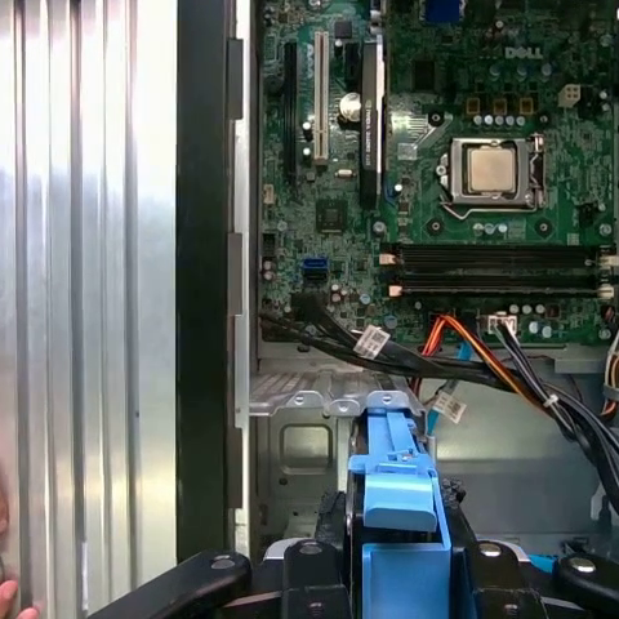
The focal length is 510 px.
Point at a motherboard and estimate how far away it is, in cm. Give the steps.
Position in the image: (440, 132)
Edges: (262, 172), (614, 172)
Apparent size = 614 - 262 = 352 px
Physical size: about 24.5 cm
Depth = focal length * physical size / apparent size = 510 * 24.5 / 352 = 35.5 cm
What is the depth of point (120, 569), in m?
0.36
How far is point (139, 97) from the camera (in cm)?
36.4
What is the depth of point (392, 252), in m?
0.34
